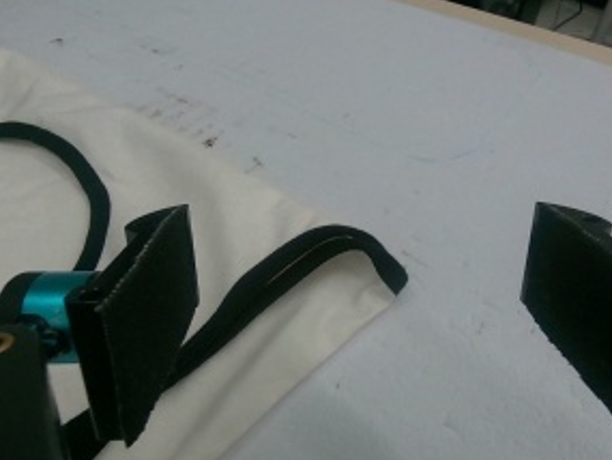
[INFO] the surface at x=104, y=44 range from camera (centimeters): 34
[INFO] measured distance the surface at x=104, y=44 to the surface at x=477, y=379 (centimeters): 33
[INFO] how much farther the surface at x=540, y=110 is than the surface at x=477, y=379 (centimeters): 13
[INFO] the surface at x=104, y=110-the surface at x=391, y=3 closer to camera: surface at x=104, y=110
